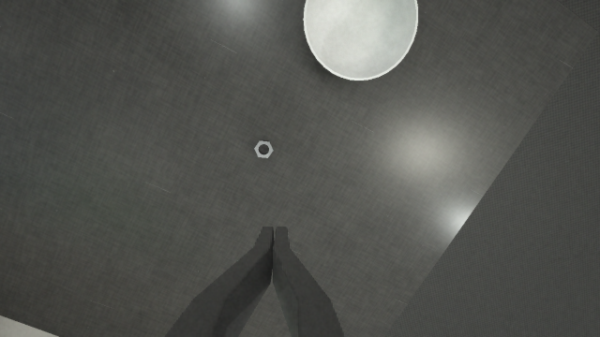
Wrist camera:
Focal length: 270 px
Input: Estimate the real-world distance between the bowl near column 360, row 35 and the spot at column 150, row 119. Answer in millimeters. Return JSON.
Output: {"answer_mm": 339}
Input: Between the nut near column 260, row 153 and the spot at column 240, row 40, how far is it? Answer in millimeters. Return JSON.
Output: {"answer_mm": 166}
Input: How much is the distance from the spot at column 529, row 271 to the spot at column 354, row 258? Answer in millimeters. Return JSON.
Output: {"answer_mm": 1521}
Input: How far does the nut near column 260, row 153 lie from the point of view of this shot? Answer in millimeters. Return JSON.
Output: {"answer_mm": 426}
